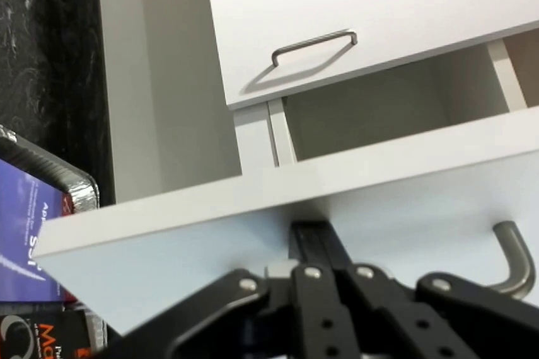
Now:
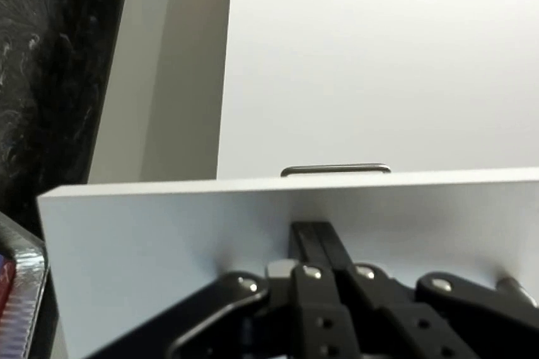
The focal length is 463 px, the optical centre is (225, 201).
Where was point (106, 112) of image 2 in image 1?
[108, 52]
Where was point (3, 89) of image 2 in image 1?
[17, 50]
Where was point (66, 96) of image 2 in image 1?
[68, 46]
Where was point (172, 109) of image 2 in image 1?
[166, 35]
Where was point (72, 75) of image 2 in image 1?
[67, 26]
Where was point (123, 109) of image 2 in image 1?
[122, 45]
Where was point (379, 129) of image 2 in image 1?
[346, 0]
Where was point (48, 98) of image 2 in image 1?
[55, 51]
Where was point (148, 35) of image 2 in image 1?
out of view
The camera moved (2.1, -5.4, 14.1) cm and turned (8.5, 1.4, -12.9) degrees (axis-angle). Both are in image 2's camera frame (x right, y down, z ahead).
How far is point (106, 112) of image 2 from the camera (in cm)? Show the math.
Match in image 1: (108, 52)
Lens distortion: small
With the camera's turn undone = (108, 52) rotated by (-8.5, -1.4, 12.9) degrees = (128, 101)
Disparity in x = 128 - 106 = 22 px
Pixels from centre = 128 - 225 = -97 px
Depth = (focal length * move right - pixels from centre * move ahead) / disparity = (463 * 2.1 - (-97) * 14.1) / 22 = (972.3 - (-1367.7)) / 22 = 2340 / 22 = 106.4 cm
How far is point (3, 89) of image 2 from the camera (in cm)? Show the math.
Match in image 1: (17, 50)
Lens distortion: small
With the camera's turn undone = (17, 50) rotated by (-8.5, -1.4, 12.9) degrees = (43, 80)
Disparity in x = 43 - 3 = 40 px
Pixels from centre = 43 - 225 = -182 px
Depth = (focal length * move right - pixels from centre * move ahead) / disparity = (463 * 2.1 - (-182) * 14.1) / 40 = (972.3 - (-2566.2)) / 40 = 3538.5 / 40 = 88.5 cm
